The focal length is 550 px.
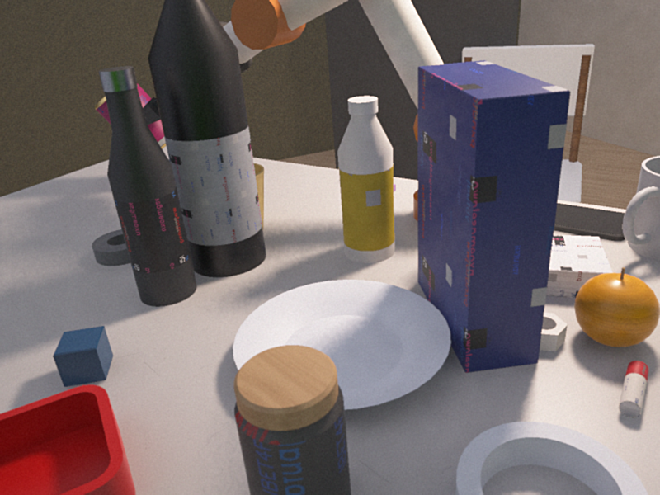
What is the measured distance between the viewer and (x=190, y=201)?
1.885 ft

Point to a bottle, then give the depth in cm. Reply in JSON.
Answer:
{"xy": [145, 197], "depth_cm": 51.1}

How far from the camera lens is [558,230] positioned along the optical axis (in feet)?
2.127

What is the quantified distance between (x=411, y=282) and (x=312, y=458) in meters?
0.311

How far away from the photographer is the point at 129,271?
2.099 feet

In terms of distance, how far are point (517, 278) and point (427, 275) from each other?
12.9 cm

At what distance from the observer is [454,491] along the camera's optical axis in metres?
0.340

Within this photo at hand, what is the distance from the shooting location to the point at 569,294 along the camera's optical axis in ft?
1.711

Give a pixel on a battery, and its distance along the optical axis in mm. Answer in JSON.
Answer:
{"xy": [634, 389], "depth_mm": 387}

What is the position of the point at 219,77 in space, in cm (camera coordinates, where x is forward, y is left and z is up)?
(52.4, 10.5, 16.2)

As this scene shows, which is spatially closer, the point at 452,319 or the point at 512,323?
the point at 512,323

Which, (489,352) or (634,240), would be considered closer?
(489,352)

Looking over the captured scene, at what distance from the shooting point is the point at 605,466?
319 mm

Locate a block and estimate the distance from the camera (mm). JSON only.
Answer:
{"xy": [83, 356], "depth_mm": 448}

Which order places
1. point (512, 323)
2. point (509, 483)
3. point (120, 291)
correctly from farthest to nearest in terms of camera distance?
point (120, 291)
point (512, 323)
point (509, 483)

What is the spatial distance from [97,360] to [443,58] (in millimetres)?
1929

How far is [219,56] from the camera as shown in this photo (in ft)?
1.698

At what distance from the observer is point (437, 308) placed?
0.500 meters

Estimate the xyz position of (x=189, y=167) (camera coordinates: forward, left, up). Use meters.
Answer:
(0.555, 0.143, 0.081)

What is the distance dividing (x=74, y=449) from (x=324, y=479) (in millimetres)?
205
